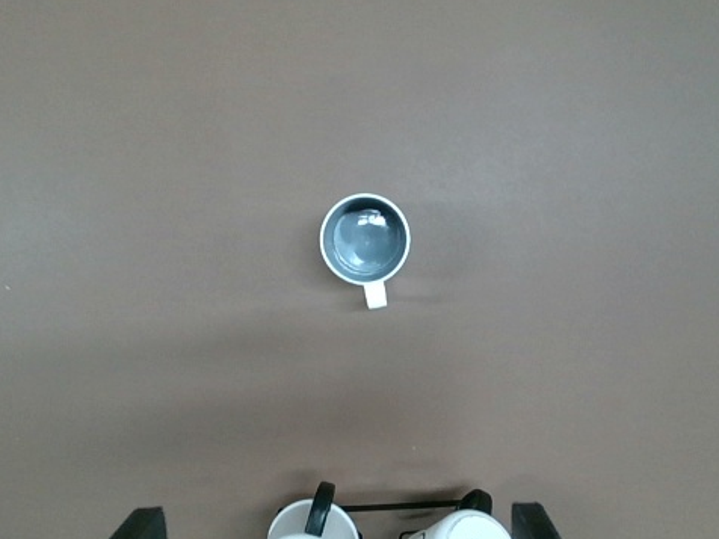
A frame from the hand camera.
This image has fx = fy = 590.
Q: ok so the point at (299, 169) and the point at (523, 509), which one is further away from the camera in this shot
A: That's the point at (299, 169).
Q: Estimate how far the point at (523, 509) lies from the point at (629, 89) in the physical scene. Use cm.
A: Best guess: 57.8 cm.
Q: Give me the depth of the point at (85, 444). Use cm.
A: I'd estimate 65.1 cm.
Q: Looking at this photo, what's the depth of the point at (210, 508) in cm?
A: The point at (210, 508) sits about 64.7 cm away.
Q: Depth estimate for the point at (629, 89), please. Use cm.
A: I'd estimate 60.2 cm.
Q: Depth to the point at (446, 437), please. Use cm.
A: Roughly 62.9 cm from the viewpoint.
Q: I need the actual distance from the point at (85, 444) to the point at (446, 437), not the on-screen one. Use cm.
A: Best guess: 40.3 cm.
